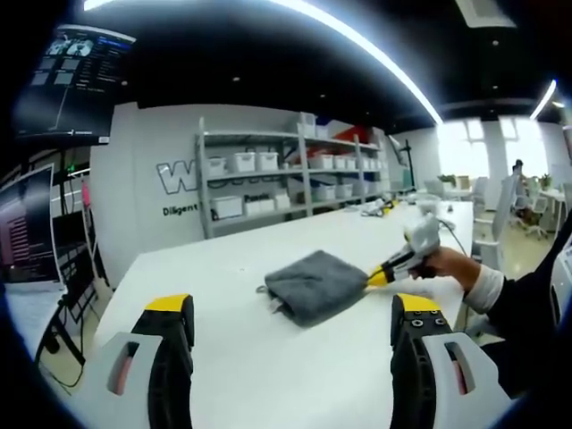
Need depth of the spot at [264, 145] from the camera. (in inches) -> 125.9 inches from the camera.
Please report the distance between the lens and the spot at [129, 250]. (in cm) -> Around 182.1 centimetres.
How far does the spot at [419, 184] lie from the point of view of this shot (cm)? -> Estimated at 537.5 centimetres.
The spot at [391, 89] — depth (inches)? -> 115.2 inches, roughly.
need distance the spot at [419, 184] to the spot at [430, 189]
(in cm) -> Best guess: 338.4 centimetres.
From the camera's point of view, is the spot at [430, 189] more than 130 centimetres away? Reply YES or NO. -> YES
